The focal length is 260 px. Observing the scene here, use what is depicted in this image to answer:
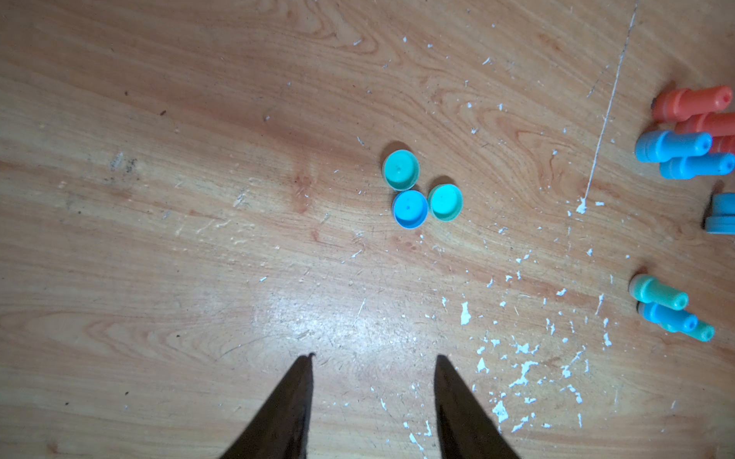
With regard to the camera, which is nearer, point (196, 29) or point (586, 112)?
point (196, 29)

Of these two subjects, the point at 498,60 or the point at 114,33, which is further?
the point at 498,60

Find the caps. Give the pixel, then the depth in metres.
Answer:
(446, 202), 0.198 metres

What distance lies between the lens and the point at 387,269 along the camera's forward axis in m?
0.201

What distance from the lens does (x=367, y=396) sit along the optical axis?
0.715 ft

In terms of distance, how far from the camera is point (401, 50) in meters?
0.172

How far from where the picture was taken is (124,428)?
0.180 metres

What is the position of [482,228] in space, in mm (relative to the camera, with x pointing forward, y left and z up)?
(213, -95, 1)

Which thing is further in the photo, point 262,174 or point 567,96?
point 567,96

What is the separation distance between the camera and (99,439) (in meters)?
0.178

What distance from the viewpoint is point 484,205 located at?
0.686 feet

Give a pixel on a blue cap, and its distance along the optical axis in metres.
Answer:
[409, 209], 0.193 metres

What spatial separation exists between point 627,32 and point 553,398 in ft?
1.060

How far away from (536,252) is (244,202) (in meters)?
0.240

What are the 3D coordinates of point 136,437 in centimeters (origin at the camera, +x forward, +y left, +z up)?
(18.3, 15.8, -13.3)

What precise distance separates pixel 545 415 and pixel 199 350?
327mm

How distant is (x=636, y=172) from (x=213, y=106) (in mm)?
356

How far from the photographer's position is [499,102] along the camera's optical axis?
195mm

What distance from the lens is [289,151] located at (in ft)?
0.556
